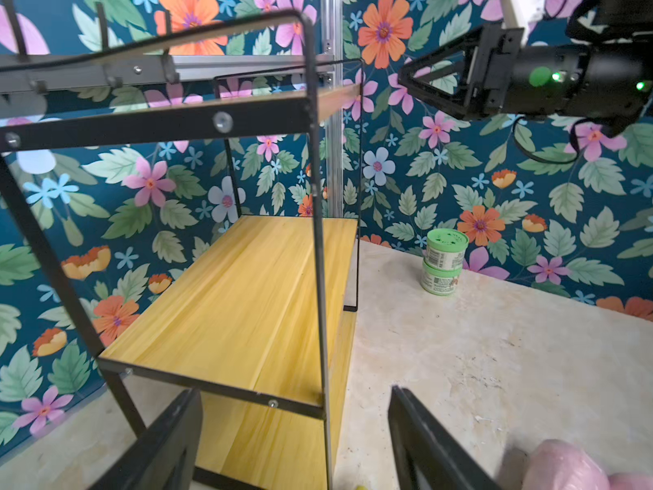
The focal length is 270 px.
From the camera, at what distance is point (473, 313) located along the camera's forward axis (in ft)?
1.72

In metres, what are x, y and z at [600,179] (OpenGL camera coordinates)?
(0.474, 0.106, -0.530)

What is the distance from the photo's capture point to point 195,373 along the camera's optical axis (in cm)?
20.7

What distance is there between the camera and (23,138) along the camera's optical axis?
138 mm

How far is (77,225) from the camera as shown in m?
0.34

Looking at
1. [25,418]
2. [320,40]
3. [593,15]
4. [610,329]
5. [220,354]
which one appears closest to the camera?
[220,354]

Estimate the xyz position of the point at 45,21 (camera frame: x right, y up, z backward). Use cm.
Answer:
(-31.4, 23.6, -27.8)

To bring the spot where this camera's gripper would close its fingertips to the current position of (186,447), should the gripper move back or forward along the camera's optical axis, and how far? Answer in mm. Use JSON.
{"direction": "back", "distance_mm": 18}

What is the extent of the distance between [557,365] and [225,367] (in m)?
0.47

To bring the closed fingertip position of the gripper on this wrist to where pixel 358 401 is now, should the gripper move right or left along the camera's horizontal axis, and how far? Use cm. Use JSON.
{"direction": "right", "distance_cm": 5.2}

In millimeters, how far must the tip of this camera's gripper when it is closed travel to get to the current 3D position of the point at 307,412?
110

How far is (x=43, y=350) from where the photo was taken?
1.106 feet

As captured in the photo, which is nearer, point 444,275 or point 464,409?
point 464,409

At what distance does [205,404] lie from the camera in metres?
0.36

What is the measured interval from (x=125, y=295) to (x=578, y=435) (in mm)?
634

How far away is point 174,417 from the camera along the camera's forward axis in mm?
73

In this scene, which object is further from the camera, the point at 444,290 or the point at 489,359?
the point at 444,290

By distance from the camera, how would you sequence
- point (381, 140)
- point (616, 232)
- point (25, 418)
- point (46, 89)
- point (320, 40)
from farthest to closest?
point (381, 140) > point (320, 40) > point (616, 232) > point (25, 418) > point (46, 89)

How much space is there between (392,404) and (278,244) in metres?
0.30

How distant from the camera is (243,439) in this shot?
12.69 inches

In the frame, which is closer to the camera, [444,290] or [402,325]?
[402,325]

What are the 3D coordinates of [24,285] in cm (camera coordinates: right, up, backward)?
(-38.4, -4.8, -31.0)

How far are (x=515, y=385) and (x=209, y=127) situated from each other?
48.0 centimetres

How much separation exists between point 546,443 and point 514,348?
0.18 metres

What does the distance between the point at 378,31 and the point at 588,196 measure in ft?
1.68

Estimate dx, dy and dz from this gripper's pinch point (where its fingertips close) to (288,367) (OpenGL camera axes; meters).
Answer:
(-0.021, -0.038, -0.117)

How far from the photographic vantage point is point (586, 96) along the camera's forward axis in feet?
0.86
